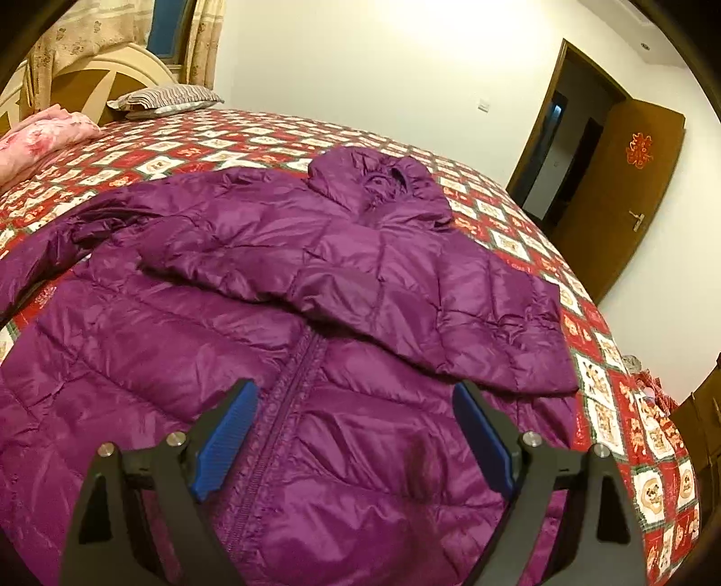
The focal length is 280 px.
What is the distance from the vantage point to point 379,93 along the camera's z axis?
1.472 metres

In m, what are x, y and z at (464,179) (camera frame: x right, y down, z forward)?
(0.335, -0.387, 0.708)

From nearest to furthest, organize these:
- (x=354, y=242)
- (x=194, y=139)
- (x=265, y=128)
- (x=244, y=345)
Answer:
1. (x=244, y=345)
2. (x=354, y=242)
3. (x=194, y=139)
4. (x=265, y=128)

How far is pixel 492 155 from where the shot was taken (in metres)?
1.687

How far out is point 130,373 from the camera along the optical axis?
108 mm

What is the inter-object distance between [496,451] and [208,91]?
180.3cm

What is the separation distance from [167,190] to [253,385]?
264 mm

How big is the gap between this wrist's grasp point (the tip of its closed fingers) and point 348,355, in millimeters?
27

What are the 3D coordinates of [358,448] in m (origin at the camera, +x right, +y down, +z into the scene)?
(0.003, 0.064, 0.116)

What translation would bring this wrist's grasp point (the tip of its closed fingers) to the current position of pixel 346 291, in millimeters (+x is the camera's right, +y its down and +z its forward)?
(-4, -48, 43)

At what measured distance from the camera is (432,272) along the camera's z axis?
0.782ft

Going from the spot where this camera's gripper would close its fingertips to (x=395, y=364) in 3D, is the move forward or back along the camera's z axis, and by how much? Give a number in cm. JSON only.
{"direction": "forward", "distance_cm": 2.9}

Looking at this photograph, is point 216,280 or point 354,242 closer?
point 216,280

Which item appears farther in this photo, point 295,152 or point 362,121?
point 362,121

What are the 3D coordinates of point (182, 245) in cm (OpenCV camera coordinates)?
(-12.4, -4.7, 17.1)

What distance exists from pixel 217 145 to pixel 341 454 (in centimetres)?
60.8

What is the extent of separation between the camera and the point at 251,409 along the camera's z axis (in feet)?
0.324

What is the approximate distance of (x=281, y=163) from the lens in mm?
416

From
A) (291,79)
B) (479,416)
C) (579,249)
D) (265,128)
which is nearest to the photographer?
(479,416)

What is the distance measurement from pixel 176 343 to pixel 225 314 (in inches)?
1.35

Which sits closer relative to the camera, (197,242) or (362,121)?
(197,242)

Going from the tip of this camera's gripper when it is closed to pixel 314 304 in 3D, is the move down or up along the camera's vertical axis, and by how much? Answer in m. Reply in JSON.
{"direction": "up", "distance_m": 0.039}

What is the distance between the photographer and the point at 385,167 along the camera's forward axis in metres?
0.417

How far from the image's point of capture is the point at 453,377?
0.161 metres

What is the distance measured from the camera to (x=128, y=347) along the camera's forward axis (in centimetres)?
11.7

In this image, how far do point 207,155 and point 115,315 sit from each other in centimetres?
42.0

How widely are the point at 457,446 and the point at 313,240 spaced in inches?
7.33
